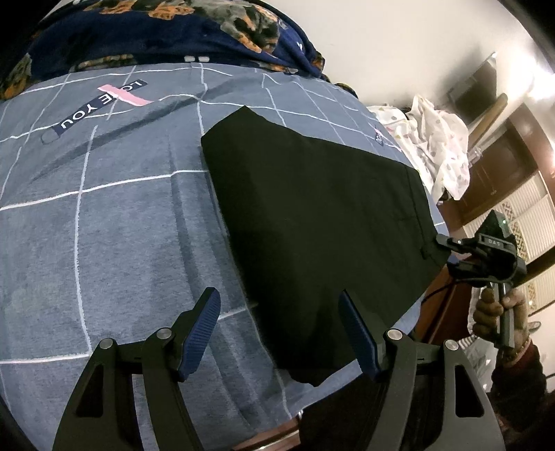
greater camera distance (pixel (182, 115), pixel (169, 282))	Pixel (182, 115)
closest to lens, pixel (241, 138) or pixel (404, 158)	Pixel (241, 138)
pixel (221, 177) depth (from camera)	17.1 centimetres
direct distance pixel (404, 158)–pixel (237, 100)	51.8 centimetres
camera depth of pixel (293, 248)	14.5 centimetres
depth reading for pixel (237, 100)	26.3 centimetres
